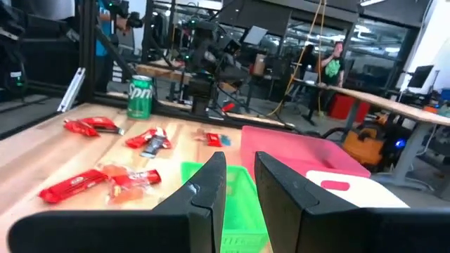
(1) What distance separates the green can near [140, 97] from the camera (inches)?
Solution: 25.2 inches
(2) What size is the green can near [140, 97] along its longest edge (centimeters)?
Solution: 12.5 centimeters
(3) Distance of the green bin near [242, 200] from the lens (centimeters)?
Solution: 36.9 centimeters
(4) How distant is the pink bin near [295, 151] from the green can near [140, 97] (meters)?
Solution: 0.455 meters
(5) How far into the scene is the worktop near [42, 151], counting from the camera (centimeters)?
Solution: 42.2 centimeters
